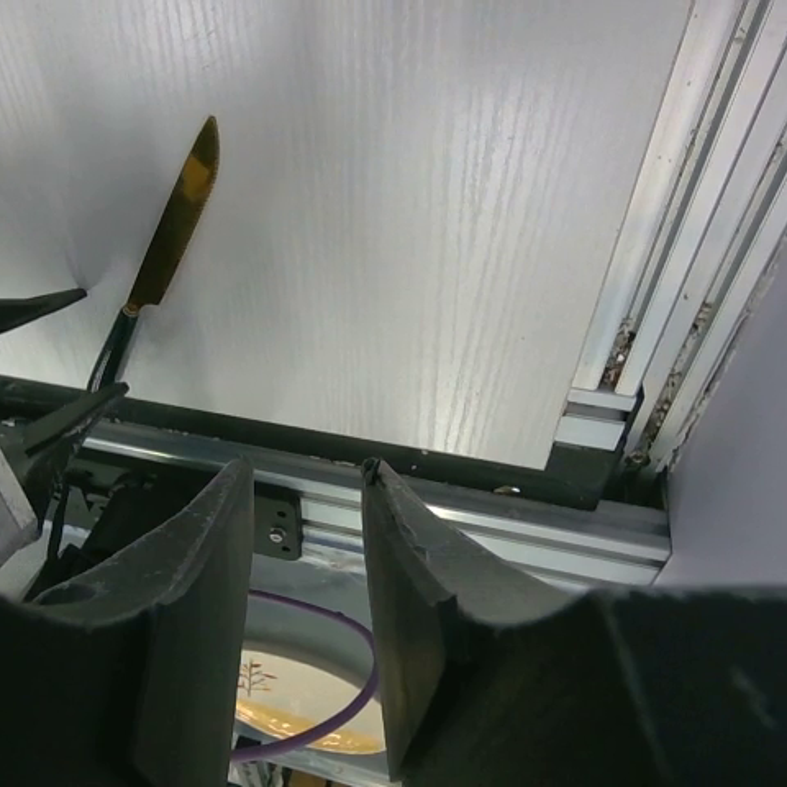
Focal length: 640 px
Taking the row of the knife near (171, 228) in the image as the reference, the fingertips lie below it.
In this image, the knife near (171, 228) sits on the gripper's left.
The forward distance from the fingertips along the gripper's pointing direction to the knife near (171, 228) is 163 mm.
